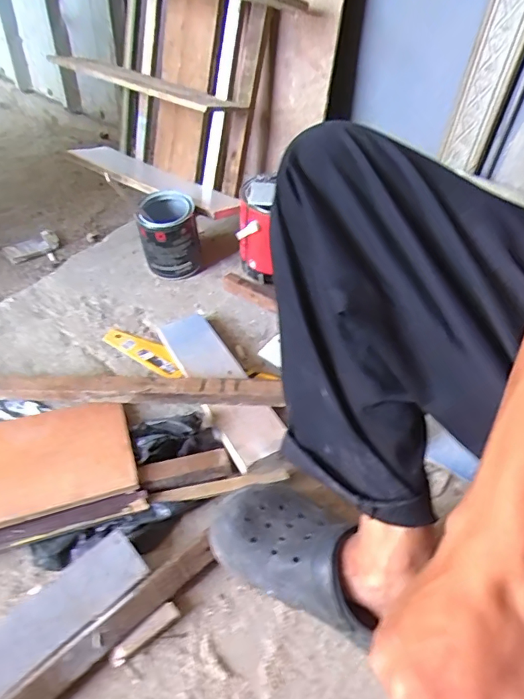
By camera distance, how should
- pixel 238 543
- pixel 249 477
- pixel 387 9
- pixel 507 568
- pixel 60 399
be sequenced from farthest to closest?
pixel 387 9, pixel 60 399, pixel 249 477, pixel 238 543, pixel 507 568

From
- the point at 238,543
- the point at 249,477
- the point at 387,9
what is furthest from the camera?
the point at 387,9

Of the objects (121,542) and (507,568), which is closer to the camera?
(507,568)

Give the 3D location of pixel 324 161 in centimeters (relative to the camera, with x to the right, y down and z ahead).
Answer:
(5.2, -15.4, 40.5)

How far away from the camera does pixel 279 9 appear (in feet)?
2.935

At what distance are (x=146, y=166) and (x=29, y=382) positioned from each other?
0.598 m

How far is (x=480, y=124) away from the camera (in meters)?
0.825

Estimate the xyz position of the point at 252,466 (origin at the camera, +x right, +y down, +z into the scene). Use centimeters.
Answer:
(-1.2, 15.2, 63.9)

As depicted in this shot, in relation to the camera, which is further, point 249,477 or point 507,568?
point 249,477

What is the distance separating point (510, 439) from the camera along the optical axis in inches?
11.33

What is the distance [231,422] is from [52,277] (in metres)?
0.496

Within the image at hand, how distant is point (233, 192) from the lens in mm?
1021

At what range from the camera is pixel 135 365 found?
31.21 inches

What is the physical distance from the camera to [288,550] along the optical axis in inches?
20.96

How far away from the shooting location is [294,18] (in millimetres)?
892

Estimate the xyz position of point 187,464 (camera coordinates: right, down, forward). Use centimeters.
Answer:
(-10.0, 15.4, 66.2)

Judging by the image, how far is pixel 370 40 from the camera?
93.1 cm

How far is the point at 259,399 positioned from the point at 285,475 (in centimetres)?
11.0

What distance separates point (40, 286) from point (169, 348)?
0.973 ft

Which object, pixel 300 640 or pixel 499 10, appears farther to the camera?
pixel 499 10

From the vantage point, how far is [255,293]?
87.6 cm

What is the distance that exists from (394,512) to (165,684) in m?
0.299

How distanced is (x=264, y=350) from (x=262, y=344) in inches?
0.92
